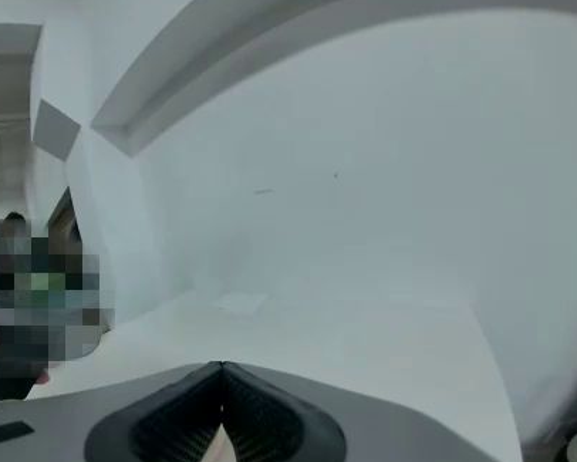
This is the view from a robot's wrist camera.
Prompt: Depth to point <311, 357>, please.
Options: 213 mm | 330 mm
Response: 330 mm

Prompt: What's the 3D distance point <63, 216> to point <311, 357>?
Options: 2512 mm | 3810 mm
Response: 2512 mm

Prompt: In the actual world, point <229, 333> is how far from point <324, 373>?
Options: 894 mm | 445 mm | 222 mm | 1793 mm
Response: 222 mm

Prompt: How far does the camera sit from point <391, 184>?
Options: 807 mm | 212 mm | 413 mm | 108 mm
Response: 413 mm

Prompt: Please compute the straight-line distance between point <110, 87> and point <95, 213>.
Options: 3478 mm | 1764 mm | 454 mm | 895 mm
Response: 454 mm

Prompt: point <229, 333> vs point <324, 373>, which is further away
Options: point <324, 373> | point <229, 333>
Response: point <229, 333>

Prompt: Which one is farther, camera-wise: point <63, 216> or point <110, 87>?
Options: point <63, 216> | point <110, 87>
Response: point <63, 216>

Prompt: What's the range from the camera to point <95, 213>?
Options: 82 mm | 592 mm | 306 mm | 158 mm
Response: 592 mm

